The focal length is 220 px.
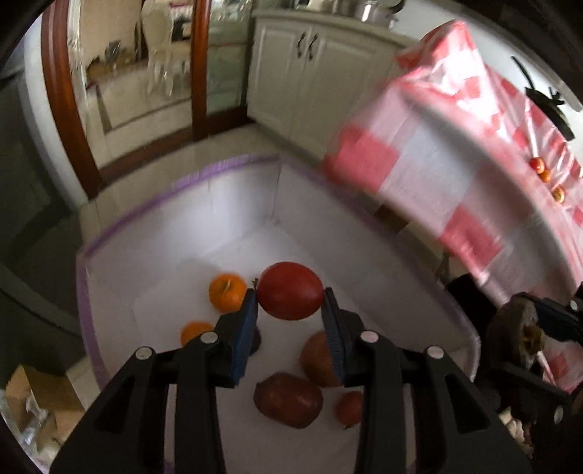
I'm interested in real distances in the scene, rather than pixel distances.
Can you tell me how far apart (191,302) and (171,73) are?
7.046 ft

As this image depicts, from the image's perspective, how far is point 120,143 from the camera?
1128 millimetres

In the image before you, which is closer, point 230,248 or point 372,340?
point 372,340

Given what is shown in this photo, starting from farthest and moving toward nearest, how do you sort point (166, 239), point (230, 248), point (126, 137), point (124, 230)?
point (126, 137) → point (230, 248) → point (166, 239) → point (124, 230)

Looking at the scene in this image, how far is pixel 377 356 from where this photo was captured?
67 mm

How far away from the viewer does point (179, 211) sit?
0.698 ft

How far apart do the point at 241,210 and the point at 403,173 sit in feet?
0.656

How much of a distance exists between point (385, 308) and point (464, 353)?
112 mm

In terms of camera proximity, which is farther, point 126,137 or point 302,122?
point 126,137

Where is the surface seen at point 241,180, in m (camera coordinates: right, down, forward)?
(-0.056, -0.067, 0.245)

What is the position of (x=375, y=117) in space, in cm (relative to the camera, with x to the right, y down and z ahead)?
(6.4, -9.0, 14.1)

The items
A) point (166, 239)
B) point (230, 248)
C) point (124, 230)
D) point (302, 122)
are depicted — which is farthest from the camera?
point (302, 122)

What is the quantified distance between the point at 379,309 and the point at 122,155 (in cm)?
155.3

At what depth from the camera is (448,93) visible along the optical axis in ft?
0.717

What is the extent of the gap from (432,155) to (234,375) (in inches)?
7.01

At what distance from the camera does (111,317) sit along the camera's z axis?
153mm

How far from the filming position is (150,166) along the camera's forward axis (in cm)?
102.9

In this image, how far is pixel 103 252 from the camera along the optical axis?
156 millimetres

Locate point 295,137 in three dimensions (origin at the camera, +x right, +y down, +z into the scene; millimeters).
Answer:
(28, -536, 1094)

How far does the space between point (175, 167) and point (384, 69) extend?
1.085m

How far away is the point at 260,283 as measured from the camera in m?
0.119

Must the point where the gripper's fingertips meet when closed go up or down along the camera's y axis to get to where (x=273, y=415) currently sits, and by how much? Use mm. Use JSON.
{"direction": "down", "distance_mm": 122}

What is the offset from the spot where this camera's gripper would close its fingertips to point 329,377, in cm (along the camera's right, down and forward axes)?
(3.7, 9.4, 4.8)

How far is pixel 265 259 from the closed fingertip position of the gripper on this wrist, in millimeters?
168

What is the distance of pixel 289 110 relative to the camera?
1.015 meters

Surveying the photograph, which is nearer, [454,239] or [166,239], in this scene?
[454,239]

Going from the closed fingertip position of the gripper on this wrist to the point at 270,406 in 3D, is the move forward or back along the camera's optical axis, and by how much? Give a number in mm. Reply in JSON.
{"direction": "forward", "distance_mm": 24}
